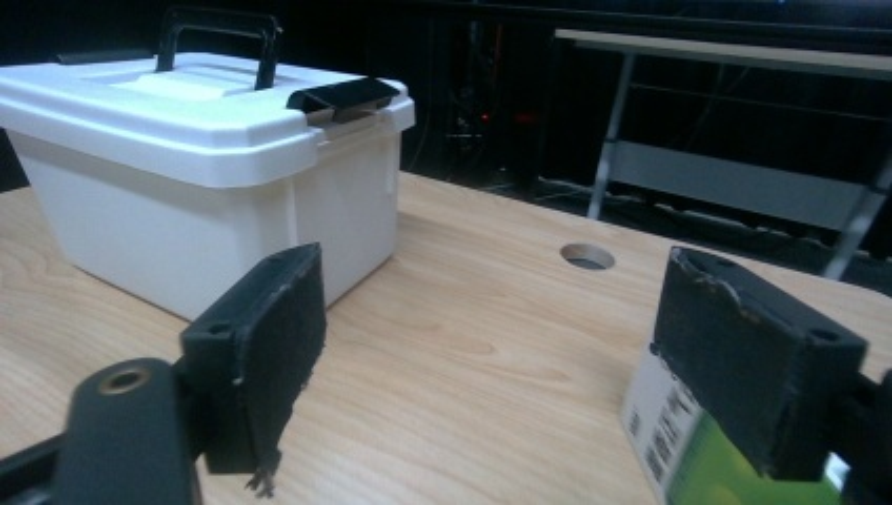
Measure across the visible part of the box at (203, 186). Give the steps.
Physical size ≈ 25.3 cm
Endpoints: (32, 186), (396, 186)
Size in the image = 396 − 32 = 364 px
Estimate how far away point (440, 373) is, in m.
0.28
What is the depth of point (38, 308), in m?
0.31
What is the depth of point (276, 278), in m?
0.08
